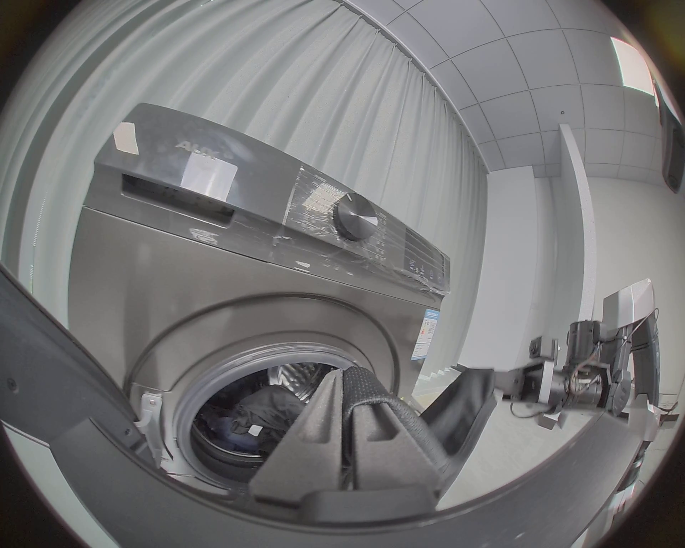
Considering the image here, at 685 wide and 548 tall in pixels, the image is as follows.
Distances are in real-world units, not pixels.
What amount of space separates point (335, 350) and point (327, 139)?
92.5cm

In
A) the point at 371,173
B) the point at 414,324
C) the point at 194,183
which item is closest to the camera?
the point at 194,183

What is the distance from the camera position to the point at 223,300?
6.44 inches

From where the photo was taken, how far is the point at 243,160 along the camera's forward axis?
155 mm

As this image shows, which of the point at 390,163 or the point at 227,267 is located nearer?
the point at 227,267

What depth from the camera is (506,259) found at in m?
1.846

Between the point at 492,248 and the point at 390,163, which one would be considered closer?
the point at 390,163

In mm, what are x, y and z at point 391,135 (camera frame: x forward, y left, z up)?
(1003, -317, 885)

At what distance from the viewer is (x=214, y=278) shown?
0.156 metres

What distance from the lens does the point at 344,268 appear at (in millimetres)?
231

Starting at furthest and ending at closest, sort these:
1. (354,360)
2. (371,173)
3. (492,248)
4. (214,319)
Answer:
(492,248), (371,173), (354,360), (214,319)

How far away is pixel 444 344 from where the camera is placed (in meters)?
1.698

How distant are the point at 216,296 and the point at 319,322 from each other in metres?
0.126

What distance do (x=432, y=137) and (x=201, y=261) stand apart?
6.035 feet

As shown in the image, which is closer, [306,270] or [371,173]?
[306,270]

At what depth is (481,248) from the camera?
202.3 cm

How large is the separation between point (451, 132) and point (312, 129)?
170.4cm

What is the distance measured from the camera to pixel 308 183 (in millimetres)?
197

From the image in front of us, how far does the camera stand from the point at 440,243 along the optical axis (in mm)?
1385

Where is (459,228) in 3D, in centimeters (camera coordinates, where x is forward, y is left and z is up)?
(158.2, -113.0, 42.7)

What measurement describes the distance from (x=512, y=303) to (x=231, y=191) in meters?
2.655

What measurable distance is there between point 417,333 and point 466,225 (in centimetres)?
188.0

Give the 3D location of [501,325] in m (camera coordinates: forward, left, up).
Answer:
(1.735, -1.891, -0.631)
